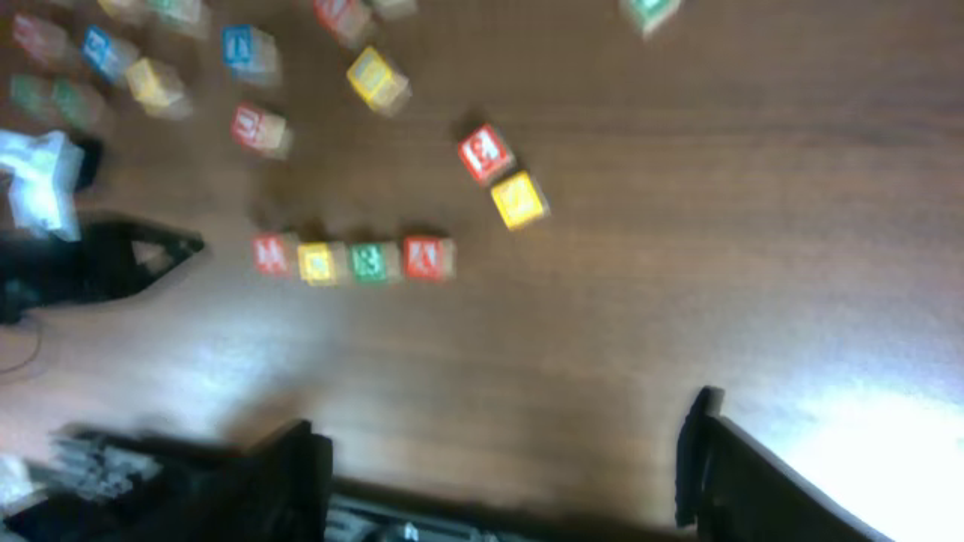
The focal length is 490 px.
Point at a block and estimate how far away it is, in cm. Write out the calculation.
Location: (520, 202)
Opposite edges: (509, 179), (530, 222)
Size in the image = √((530 − 509)² + (222 − 179)²) = 48 px
Actual size ≈ 3.6 cm
Depth = focal length × actual size ÷ size in the image = 490 × 3.6 ÷ 48 = 36.8 cm
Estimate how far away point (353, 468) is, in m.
0.482
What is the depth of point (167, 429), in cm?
55.6
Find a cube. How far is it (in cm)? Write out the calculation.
Location: (430, 250)
Opposite edges: (404, 258), (454, 258)
Size in the image = 454 − 404 = 50 px
Actual size ≈ 4.1 cm
Depth = focal length × actual size ÷ size in the image = 490 × 4.1 ÷ 50 = 40.2 cm
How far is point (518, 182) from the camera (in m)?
0.362
